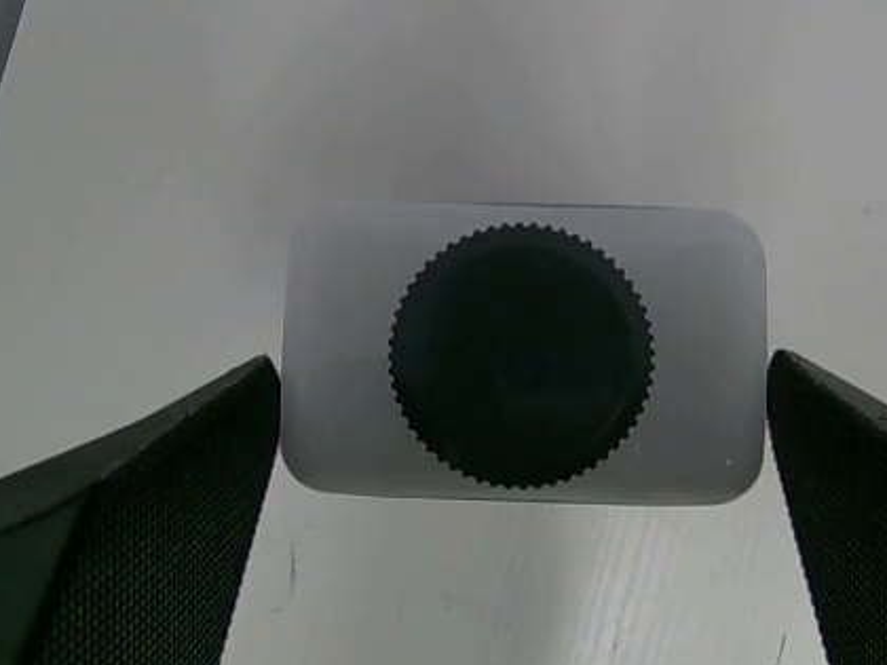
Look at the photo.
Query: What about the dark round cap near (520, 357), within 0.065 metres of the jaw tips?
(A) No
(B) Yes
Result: B
